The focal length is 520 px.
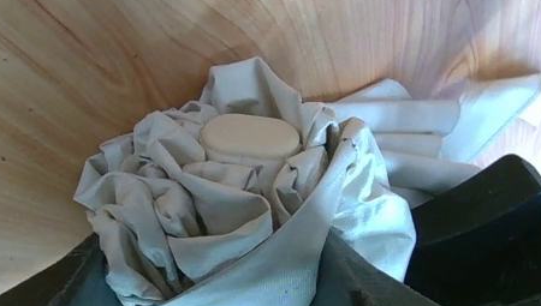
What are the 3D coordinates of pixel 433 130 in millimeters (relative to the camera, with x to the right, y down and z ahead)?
(68, -10, 228)

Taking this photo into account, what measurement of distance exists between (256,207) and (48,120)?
51mm

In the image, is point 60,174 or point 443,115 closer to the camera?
point 60,174

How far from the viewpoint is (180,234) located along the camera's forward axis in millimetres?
117

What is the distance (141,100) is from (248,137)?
2.8 cm

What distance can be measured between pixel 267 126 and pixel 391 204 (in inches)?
1.62

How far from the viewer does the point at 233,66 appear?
0.137 meters

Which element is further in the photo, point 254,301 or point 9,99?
point 254,301

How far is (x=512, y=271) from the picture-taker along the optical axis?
0.162 meters

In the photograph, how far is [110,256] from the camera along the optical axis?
0.113 m

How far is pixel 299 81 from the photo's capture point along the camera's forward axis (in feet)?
0.556

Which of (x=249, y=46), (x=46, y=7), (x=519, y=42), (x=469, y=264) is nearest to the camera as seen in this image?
(x=46, y=7)

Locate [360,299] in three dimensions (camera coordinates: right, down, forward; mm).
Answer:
(16, 26, 94)

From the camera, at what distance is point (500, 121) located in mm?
290

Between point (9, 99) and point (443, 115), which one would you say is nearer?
point (9, 99)

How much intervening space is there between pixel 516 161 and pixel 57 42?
5.47 inches

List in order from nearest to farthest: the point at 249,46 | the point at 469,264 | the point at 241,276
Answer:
1. the point at 241,276
2. the point at 249,46
3. the point at 469,264

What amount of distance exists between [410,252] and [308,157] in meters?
0.048

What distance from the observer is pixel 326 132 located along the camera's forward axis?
0.456 ft

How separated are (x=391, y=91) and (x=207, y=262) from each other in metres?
0.120

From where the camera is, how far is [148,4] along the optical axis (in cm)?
11.5

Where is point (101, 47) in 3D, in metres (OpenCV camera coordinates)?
(-0.037, -0.023, 0.112)

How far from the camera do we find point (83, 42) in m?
0.108
